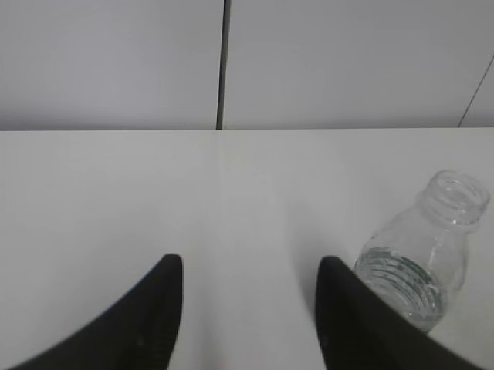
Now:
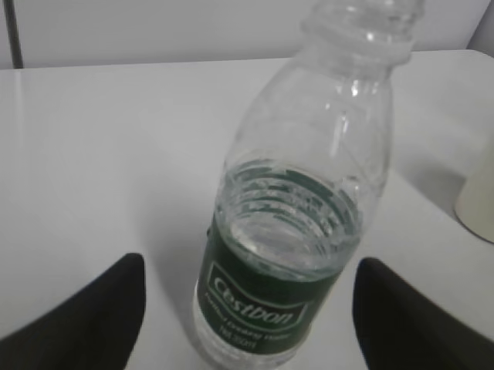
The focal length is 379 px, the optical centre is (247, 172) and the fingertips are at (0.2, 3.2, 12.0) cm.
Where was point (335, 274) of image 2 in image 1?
[426, 330]
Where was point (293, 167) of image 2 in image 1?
[407, 256]
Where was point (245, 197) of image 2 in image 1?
[370, 268]
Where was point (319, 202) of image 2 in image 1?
[422, 283]
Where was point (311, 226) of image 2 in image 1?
[414, 296]
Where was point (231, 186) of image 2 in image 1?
[363, 260]
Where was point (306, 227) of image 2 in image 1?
[410, 296]
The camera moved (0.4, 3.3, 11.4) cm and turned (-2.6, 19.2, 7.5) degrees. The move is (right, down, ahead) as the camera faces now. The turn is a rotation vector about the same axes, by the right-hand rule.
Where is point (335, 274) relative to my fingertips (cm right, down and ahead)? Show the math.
Match in image 1: (426, 330)
Lens distortion: small
Without the rotation = (426, 330) rotated by (2.6, -19.2, -7.5) degrees = (301, 282)
Disparity in x = 301 − 335 = -34 px
Pixels from centre = 301 − 247 = 54 px
Depth = (focal length × move right − pixels from centre × move ahead) ÷ disparity = (379 × 0.4 − 54 × 11.4) ÷ (-34) = (151.6 − 615.6) ÷ (-34) = -464 ÷ (-34) = 13.6 cm
Right of the camera = (x − centre x) × depth ÷ focal length = (335 − 247) × 13.6 ÷ 379 = 3.2 cm
Down from the camera = (y − centre y) × depth ÷ focal length = (274 − 172) × 13.6 ÷ 379 = 3.7 cm
From the fingertips = (right, down, depth) − fingertips = (3.2, 3.7, 13.6) − (0.2, 3.2, 12.0) = (3.0, 0.5, 1.6) cm
Would the fingertips close on that exact spot? maybe
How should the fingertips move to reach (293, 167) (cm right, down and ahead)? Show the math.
Match in image 1: (407, 256)
Lens distortion: small
Without the rotation = (407, 256) rotated by (2.6, -19.2, -7.5) degrees = (279, 220)
Disparity in y = 220 − 167 = 53 px
Pixels from centre = 220 − 172 = 48 px
Depth = (focal length × move down − pixels from centre × move ahead) ÷ disparity = (379 × 3.3 − 48 × 11.4) ÷ 53 = (1250.7 − 547.2) ÷ 53 = 703.5 ÷ 53 = 13.3 cm
Right of the camera = (x − centre x) × depth ÷ focal length = (293 − 247) × 13.3 ÷ 379 = 1.6 cm
Down from the camera = (y − centre y) × depth ÷ focal length = (167 − 172) × 13.3 ÷ 379 = -0.2 cm
From the fingertips = (right, down, depth) − fingertips = (1.6, -0.2, 13.3) − (0.2, 3.2, 12.0) = (1.4, -3.4, 1.3) cm
Would the fingertips close on that exact spot? no
